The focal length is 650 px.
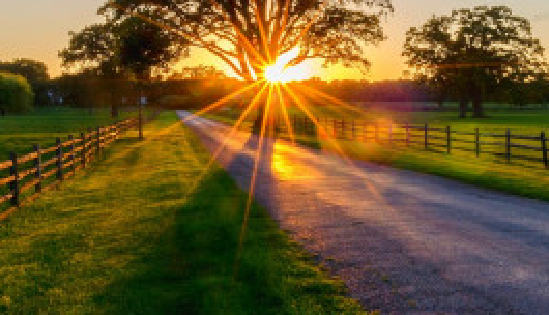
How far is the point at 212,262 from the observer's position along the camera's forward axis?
31.0 feet

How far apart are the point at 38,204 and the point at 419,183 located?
9.47 m

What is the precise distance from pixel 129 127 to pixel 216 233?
1796 inches

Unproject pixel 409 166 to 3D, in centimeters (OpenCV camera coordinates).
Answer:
(474, 35, 2250)

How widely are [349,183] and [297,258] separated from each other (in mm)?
8957

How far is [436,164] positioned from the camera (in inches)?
883

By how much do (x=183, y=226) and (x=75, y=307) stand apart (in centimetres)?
444

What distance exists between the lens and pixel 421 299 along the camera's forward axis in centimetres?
701

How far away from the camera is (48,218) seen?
14914 mm

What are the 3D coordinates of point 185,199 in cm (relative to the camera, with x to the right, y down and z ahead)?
(-191, 94, 1572)

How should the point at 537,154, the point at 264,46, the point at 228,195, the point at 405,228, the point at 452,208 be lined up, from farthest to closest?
the point at 264,46 > the point at 537,154 > the point at 228,195 > the point at 452,208 > the point at 405,228

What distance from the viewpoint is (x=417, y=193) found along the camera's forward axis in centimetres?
1555

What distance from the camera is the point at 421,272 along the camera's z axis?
26.7 feet

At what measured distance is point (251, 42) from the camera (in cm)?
3812

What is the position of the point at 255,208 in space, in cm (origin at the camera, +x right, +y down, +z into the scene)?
(-31, 106, 1426)

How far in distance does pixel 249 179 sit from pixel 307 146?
1622 centimetres

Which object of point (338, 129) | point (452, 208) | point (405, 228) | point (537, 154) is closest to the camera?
point (405, 228)

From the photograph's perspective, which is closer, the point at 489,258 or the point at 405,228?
the point at 489,258

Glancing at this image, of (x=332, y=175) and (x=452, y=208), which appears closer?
(x=452, y=208)

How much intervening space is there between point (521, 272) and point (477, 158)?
62.4 ft

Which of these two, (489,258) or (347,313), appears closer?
(347,313)

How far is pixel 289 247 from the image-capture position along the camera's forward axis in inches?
399

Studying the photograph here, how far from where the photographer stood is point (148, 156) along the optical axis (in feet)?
102
